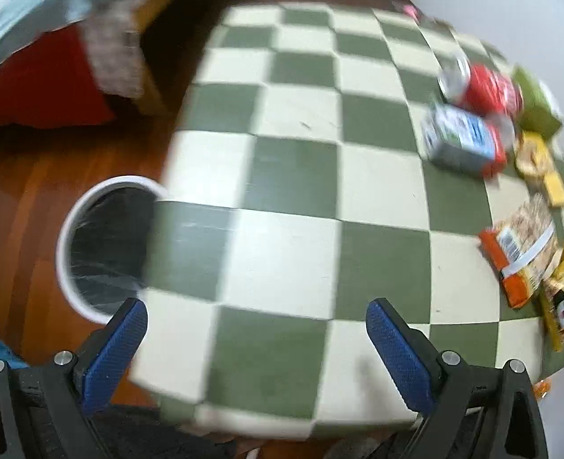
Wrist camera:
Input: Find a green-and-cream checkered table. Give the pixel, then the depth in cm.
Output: <289, 169>, 22.7 cm
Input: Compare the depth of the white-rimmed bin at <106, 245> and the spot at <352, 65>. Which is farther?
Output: the white-rimmed bin at <106, 245>
